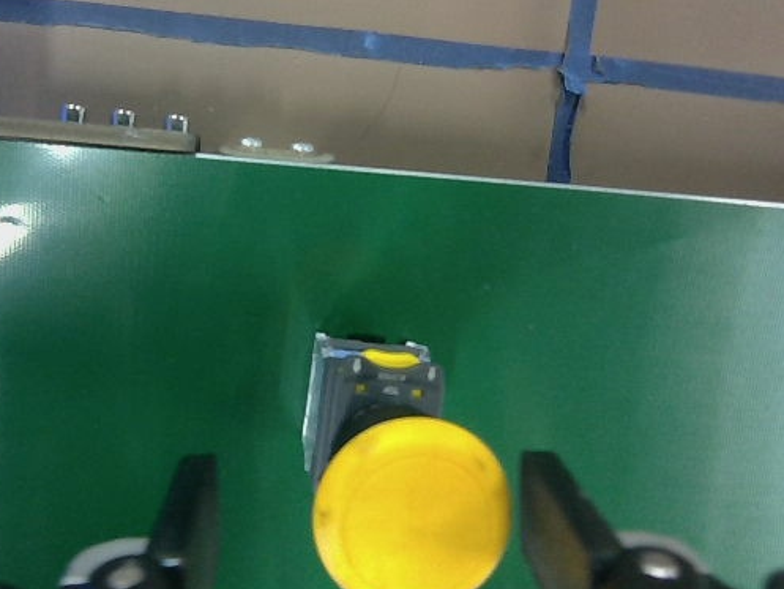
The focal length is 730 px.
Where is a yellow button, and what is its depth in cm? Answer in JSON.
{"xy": [410, 517], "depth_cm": 15.1}
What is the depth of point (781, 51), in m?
0.282
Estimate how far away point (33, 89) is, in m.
0.261
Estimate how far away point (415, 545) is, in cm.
15.0
